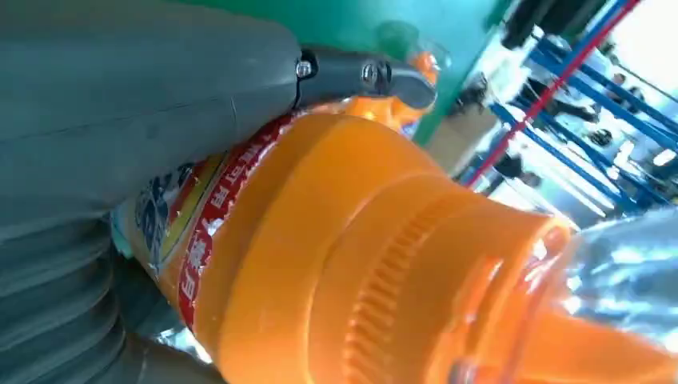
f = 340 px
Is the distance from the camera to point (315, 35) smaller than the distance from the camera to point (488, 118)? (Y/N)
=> Y.
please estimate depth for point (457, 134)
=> It's roughly 86.0 cm from the lens.
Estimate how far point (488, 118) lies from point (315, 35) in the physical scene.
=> About 73.4 cm, straight-line.
